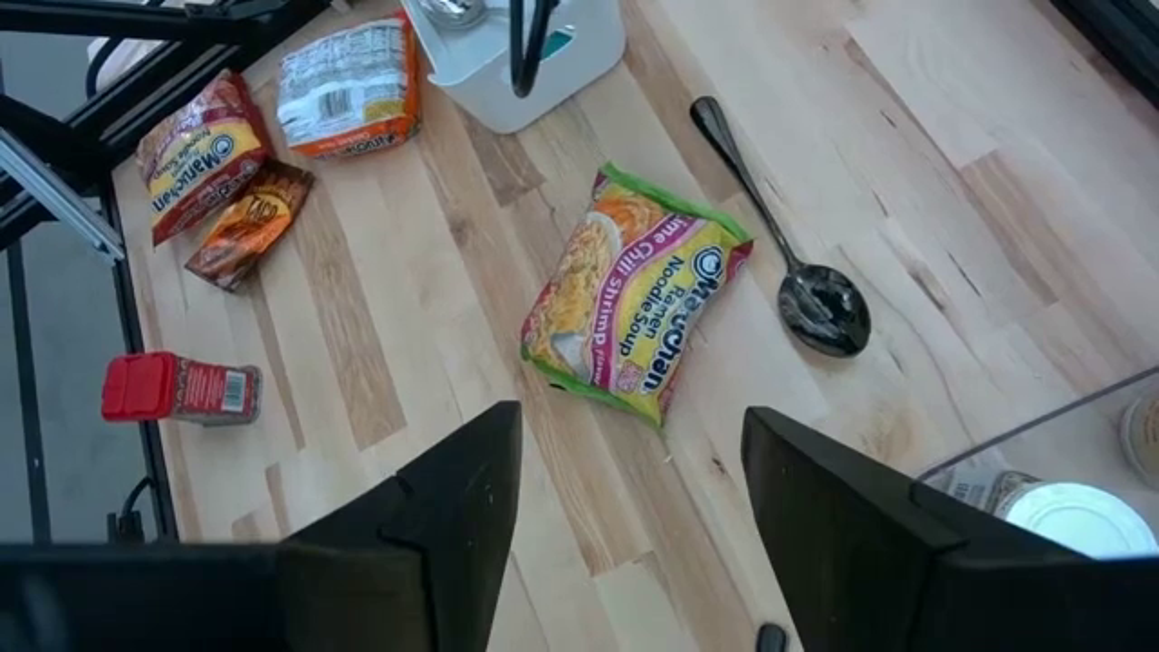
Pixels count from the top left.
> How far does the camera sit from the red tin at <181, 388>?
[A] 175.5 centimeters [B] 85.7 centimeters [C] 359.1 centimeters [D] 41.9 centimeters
[D] 41.9 centimeters
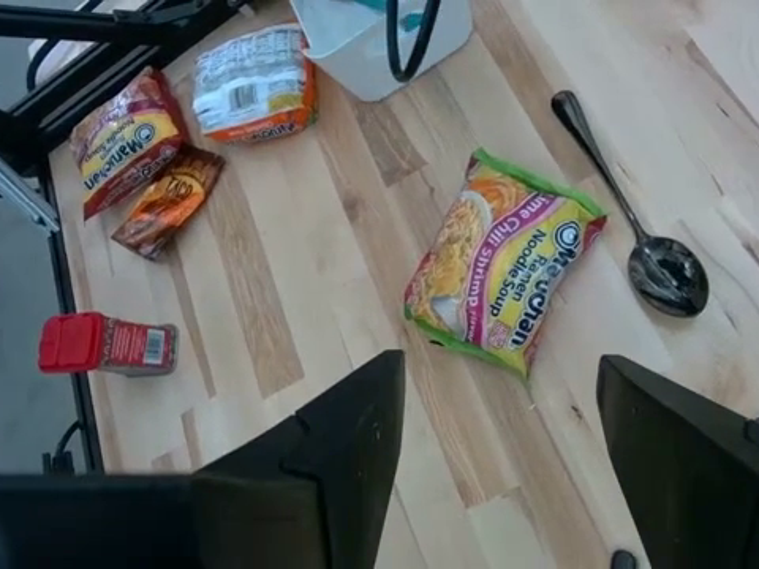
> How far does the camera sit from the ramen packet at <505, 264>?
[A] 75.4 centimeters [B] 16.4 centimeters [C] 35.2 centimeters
[C] 35.2 centimeters
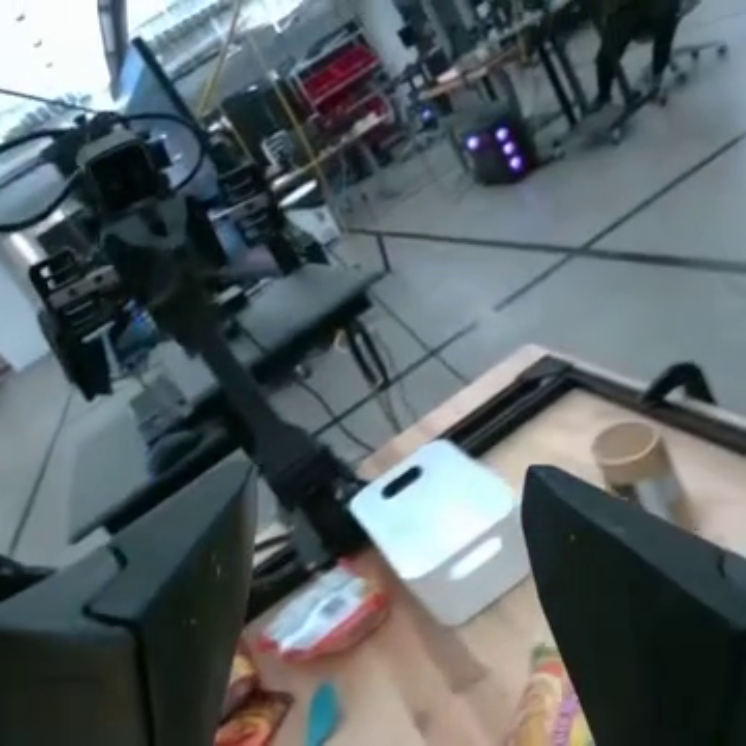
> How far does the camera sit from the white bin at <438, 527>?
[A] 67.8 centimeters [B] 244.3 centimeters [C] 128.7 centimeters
[A] 67.8 centimeters
